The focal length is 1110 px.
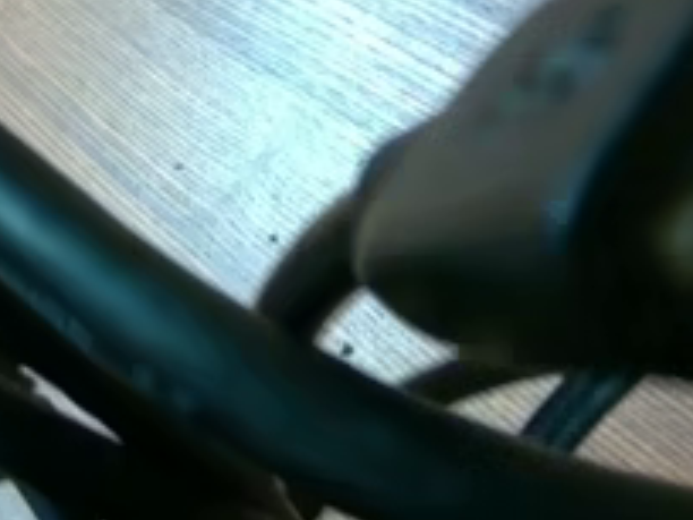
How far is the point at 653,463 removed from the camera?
25.8 cm

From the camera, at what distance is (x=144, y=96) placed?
33.8 cm

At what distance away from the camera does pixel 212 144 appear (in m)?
0.324

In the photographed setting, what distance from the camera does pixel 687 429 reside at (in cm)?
25.7

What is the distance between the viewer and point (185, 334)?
57 millimetres

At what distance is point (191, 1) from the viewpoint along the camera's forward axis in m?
0.342

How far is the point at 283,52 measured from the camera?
1.061ft

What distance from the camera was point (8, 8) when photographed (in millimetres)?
372

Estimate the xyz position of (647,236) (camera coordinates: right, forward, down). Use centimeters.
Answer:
(1.4, 5.7, -0.1)

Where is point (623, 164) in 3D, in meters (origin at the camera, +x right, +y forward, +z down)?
(0.013, 0.056, -0.005)

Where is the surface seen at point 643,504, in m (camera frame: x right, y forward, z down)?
(0.014, 0.060, 0.012)

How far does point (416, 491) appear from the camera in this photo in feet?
0.190
